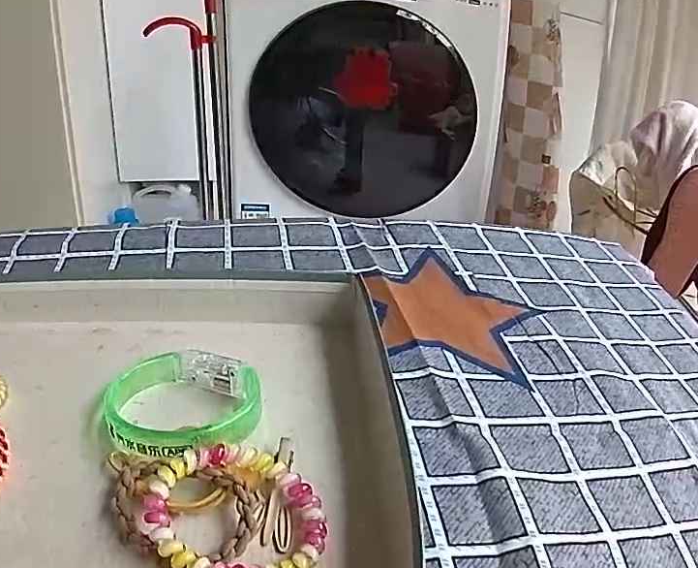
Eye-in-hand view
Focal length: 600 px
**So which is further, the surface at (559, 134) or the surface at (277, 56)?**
The surface at (559, 134)

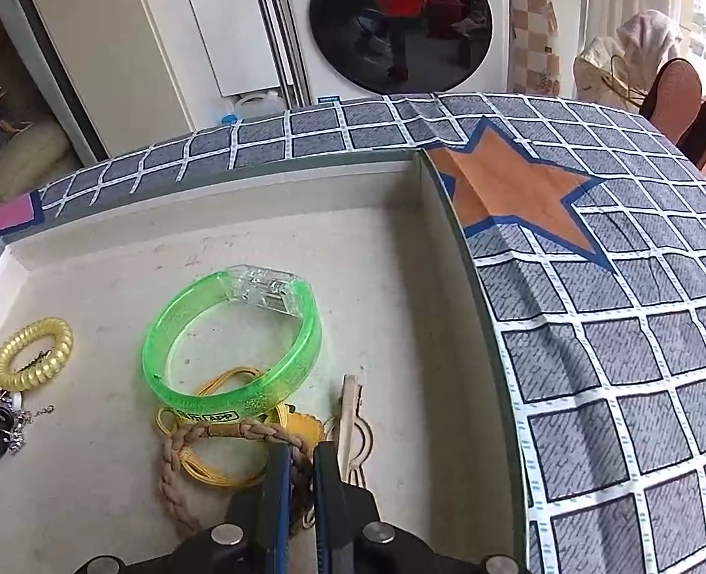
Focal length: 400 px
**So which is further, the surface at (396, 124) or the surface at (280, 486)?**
The surface at (396, 124)

